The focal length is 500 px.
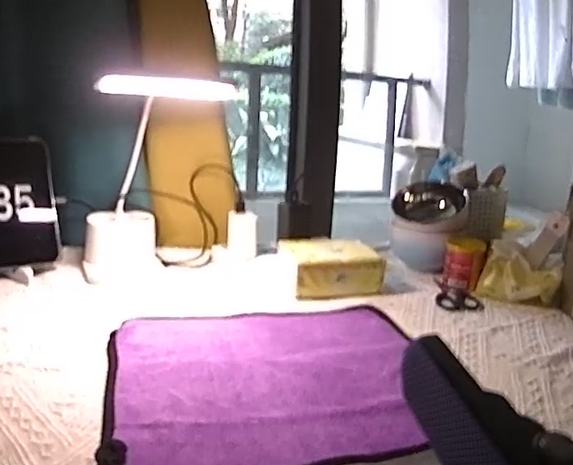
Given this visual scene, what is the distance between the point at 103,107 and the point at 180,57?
12.4 cm

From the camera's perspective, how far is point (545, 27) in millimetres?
1776

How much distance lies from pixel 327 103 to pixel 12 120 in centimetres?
51.7

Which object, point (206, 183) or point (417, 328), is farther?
point (206, 183)

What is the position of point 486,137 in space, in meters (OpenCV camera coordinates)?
(1.137, -0.505, 2.578)

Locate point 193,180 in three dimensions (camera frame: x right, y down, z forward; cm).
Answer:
(-13.1, -7.3, 68.4)

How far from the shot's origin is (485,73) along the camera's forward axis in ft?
8.11

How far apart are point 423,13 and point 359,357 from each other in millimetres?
2551

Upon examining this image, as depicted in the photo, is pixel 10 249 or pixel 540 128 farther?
pixel 540 128

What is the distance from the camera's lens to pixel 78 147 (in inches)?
24.63

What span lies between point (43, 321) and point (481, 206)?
642 millimetres

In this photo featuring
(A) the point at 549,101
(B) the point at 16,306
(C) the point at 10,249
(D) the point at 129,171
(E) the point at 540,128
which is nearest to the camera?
(B) the point at 16,306

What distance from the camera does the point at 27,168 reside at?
59.3 cm

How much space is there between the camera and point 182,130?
65.0 cm

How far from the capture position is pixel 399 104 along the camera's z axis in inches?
106.23

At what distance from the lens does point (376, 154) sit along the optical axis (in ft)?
9.02

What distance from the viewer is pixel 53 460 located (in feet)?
0.90
